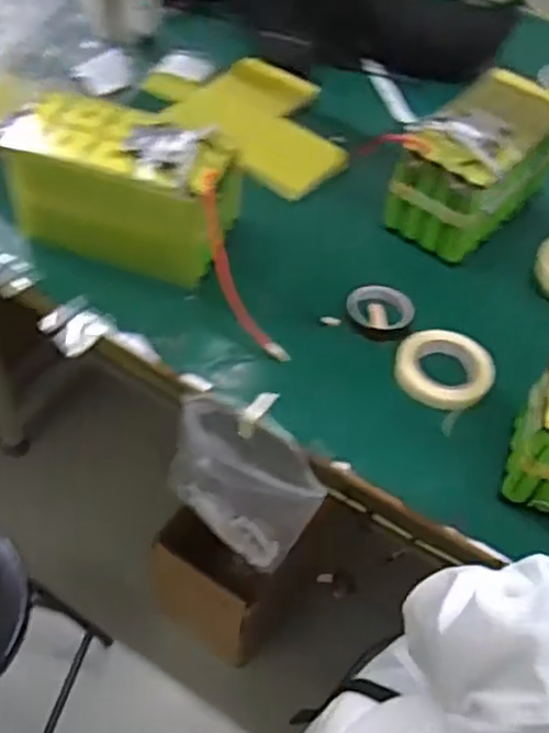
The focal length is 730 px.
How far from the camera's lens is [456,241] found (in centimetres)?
106.2

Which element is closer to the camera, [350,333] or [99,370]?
[350,333]

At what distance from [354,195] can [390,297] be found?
0.239 meters

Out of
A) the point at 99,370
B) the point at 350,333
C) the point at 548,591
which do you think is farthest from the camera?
the point at 99,370

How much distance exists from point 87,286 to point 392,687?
0.660m

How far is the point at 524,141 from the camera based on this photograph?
1.053 metres

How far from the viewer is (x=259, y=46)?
1409 mm

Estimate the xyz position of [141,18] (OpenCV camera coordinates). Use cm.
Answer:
(-23.9, -60.5, 138.2)

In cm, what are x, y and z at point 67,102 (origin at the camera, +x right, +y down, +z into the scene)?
(-28.4, -35.2, 104.2)

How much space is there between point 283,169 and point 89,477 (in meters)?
0.843

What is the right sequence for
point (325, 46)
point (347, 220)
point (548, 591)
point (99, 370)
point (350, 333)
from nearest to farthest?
1. point (548, 591)
2. point (350, 333)
3. point (347, 220)
4. point (325, 46)
5. point (99, 370)

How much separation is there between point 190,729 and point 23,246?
2.797 feet

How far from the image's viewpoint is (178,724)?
1.225 m

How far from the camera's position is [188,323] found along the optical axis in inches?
40.03

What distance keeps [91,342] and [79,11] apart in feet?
2.554

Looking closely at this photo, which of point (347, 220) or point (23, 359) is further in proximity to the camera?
point (23, 359)

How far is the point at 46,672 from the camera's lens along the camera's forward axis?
1155mm

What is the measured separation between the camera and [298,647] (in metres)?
1.218

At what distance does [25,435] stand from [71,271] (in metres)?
0.691

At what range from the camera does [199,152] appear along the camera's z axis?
3.178 feet

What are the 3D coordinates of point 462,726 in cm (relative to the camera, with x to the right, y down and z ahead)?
(15.1, 28.9, 55.9)

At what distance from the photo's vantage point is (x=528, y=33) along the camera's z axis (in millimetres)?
1439

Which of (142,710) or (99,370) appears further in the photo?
(99,370)
